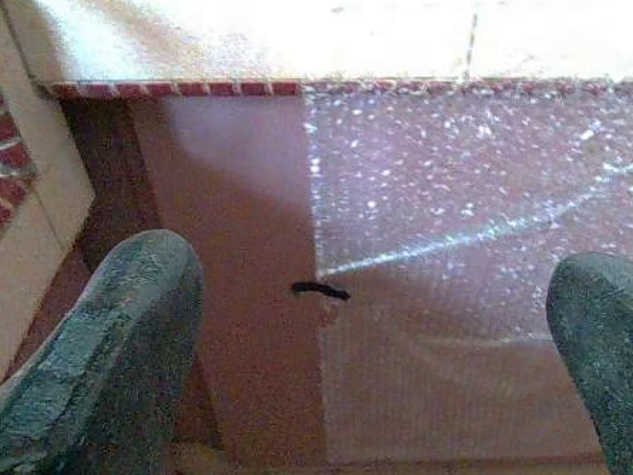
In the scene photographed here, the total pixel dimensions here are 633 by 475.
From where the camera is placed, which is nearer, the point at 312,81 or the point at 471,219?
the point at 312,81

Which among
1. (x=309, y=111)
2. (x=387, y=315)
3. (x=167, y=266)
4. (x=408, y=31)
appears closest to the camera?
(x=167, y=266)

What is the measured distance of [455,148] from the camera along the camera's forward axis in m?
0.381

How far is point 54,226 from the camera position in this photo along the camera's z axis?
0.409 metres

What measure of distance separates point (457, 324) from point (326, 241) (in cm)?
16.9

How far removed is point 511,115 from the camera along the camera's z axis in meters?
0.361

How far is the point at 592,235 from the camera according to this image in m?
0.433

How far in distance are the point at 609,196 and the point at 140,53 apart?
0.331 metres

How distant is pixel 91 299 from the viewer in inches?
3.08

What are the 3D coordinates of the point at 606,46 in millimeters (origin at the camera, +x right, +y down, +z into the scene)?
(165, -109, 321)

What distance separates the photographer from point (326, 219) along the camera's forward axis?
0.436m

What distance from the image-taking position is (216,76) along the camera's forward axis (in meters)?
0.365

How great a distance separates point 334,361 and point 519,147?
0.304m

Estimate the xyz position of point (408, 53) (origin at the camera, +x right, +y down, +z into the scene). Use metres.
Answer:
(0.053, -0.106, 0.334)

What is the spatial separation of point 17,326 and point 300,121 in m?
0.221

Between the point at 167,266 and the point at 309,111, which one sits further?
the point at 309,111

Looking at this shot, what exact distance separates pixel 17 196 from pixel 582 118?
0.362 m

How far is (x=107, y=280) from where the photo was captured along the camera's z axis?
3.26 inches

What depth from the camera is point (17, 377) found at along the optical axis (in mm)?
66

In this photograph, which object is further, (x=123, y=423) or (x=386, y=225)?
(x=386, y=225)

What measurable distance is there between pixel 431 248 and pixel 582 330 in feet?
1.197

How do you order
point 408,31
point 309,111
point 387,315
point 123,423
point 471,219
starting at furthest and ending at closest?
point 387,315 → point 471,219 → point 309,111 → point 408,31 → point 123,423

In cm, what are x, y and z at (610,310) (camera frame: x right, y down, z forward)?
(4.3, 1.1, 8.2)
